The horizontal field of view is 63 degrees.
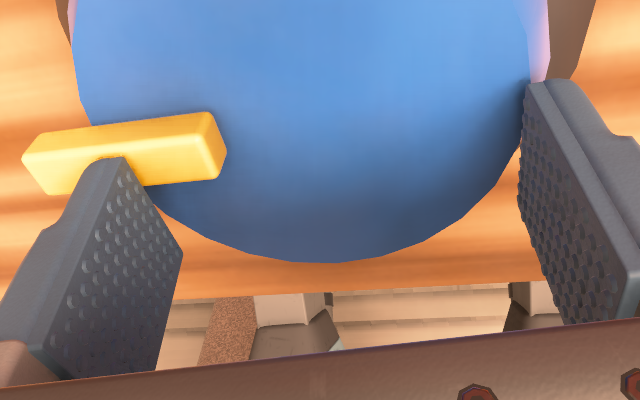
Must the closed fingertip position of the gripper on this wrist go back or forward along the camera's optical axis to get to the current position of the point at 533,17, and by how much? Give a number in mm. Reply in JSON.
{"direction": "back", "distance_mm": 21}

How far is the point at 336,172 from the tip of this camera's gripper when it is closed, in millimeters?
8

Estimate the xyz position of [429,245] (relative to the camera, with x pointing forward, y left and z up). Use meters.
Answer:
(0.243, -0.051, -0.021)

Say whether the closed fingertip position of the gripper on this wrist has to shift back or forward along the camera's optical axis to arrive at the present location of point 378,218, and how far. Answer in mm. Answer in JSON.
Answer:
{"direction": "forward", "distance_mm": 18}

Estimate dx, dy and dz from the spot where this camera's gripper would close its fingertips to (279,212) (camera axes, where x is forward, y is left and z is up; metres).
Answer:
(0.020, 0.014, -0.009)

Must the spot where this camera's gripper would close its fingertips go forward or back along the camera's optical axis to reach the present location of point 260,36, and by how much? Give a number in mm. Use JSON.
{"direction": "back", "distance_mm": 17}

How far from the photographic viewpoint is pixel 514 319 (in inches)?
24.77

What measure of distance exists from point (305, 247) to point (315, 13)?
0.246ft

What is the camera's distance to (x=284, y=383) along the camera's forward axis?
0.07 m

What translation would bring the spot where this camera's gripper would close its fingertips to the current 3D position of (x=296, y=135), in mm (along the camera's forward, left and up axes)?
(0, 8, 11)

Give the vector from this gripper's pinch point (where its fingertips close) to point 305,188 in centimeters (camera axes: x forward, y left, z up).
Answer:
(1.3, 0.6, -0.2)

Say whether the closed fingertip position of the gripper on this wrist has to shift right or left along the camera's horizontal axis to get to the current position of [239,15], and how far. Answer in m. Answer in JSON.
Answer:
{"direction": "left", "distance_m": 0.020}

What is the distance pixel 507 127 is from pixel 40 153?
0.378 feet

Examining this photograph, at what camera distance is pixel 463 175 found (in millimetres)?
136

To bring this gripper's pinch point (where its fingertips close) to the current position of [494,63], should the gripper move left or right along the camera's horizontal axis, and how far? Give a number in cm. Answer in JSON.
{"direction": "right", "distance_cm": 3.6}

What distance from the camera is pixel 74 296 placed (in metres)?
0.10

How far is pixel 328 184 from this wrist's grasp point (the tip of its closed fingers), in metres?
0.01

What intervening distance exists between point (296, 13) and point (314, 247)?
7.5cm

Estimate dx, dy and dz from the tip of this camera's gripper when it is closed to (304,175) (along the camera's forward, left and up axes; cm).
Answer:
(0.9, 0.7, 0.2)

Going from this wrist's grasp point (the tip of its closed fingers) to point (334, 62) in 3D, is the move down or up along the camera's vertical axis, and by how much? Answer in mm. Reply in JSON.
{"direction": "up", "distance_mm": 26}
